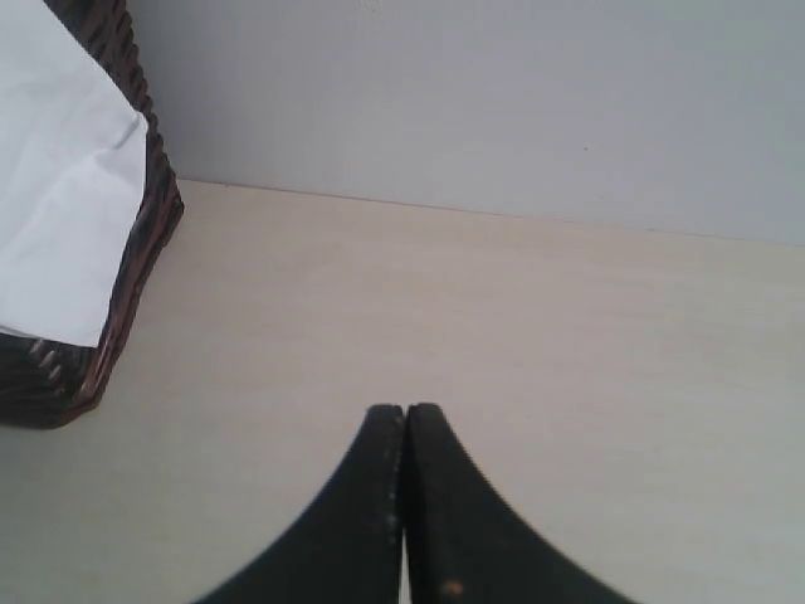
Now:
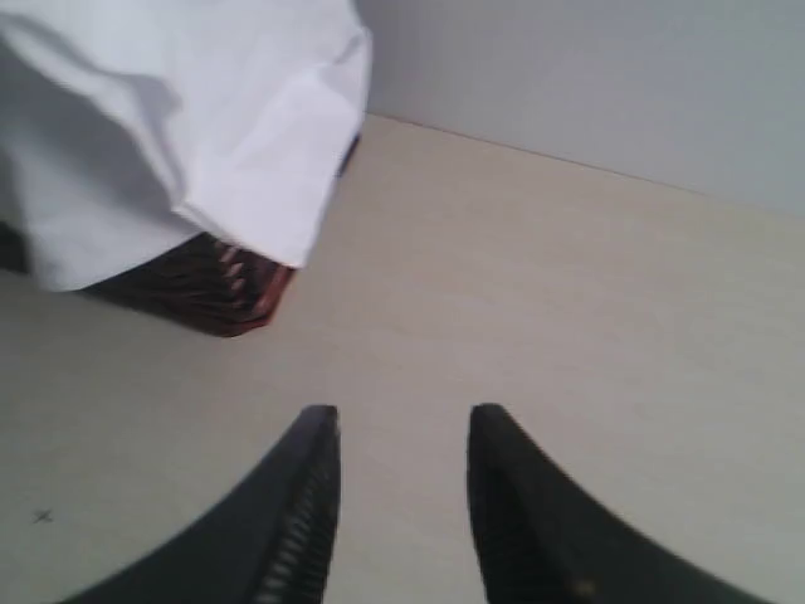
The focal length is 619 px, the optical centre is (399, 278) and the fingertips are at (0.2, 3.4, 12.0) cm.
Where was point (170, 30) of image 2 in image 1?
out of view
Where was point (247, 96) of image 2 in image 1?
[13, 195]
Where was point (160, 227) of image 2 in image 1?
out of view
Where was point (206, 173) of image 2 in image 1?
out of view
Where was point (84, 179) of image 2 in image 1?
out of view
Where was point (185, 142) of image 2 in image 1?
out of view
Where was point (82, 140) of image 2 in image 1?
out of view
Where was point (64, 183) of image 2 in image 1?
out of view
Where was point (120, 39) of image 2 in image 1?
out of view
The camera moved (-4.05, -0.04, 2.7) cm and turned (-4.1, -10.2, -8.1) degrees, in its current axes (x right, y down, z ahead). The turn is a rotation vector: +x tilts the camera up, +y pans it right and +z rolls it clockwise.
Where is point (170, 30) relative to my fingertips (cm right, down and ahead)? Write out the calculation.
Match in image 1: out of view, so can't triangulate
Estimated depth ≈ 19.2 cm
Right of the camera = (x - centre x) × depth / focal length = (170 - 399) × 19.2 / 619 = -7.1 cm
Down from the camera = (y - centre y) × depth / focal length = (30 - 278) × 19.2 / 619 = -7.7 cm
From the fingertips = (right, down, depth) - fingertips = (-7.1, -7.7, 19.2) - (0.2, 3.4, 12.0) = (-7.3, -11.1, 7.2) cm
Between the fingers? no
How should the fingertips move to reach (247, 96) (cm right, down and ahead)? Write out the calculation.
Match in image 1: (13, 195)
Lens distortion: small
Without the rotation = (13, 195) rotated by (4.1, 10.2, 8.1) degrees = (164, 116)
Parallax in x = 164 - 247 = -83 px
Pixels from centre = 164 - 399 = -235 px
Depth = (focal length × move right - pixels from centre × move ahead) / parallax = (619 × (-4.05) - (-235) × 2.7) / (-83) = (-2506.95 - (-634.5)) / (-83) = -1872.45 / (-83) = 22.6 cm
Right of the camera = (x - centre x) × depth / focal length = (247 - 399) × 22.6 / 619 = -5.5 cm
Down from the camera = (y - centre y) × depth / focal length = (96 - 278) × 22.6 / 619 = -6.6 cm
From the fingertips = (right, down, depth) - fingertips = (-5.5, -6.6, 22.6) - (0.2, 3.4, 12.0) = (-5.7, -10.0, 10.6) cm
Between the fingers? no
